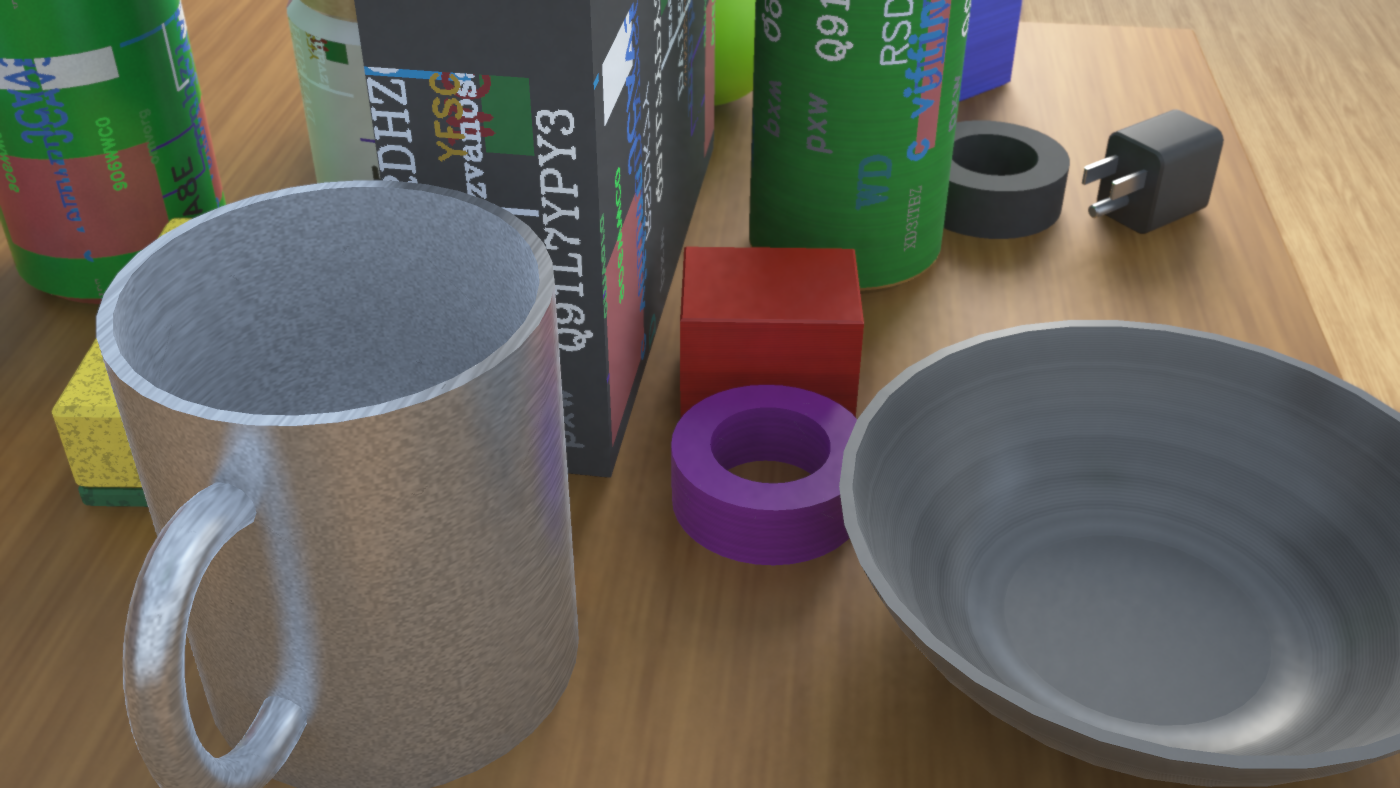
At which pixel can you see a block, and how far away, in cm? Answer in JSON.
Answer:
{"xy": [770, 322], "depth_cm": 39.5}

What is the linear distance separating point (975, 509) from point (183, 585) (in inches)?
8.03

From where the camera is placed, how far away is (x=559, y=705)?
1.088ft

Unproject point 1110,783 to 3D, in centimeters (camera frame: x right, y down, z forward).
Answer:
(9.1, 8.6, 31.5)

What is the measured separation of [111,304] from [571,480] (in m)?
0.15

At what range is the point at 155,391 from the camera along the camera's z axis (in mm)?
256

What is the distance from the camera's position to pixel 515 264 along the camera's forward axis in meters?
0.31

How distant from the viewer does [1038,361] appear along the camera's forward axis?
381mm

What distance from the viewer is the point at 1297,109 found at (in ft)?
7.96

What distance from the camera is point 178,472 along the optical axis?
0.26m

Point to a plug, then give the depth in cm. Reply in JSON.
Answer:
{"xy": [1156, 171], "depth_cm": 48.6}

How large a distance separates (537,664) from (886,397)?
0.11m

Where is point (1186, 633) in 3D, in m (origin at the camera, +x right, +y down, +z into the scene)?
(0.118, 0.058, 0.345)

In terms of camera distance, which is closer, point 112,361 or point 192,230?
point 112,361

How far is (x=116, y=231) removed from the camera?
0.45 m

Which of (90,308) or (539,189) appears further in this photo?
(90,308)

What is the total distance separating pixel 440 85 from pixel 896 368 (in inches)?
6.84

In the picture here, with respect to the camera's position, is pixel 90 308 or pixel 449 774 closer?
pixel 449 774

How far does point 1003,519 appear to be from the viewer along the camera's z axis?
0.37 meters
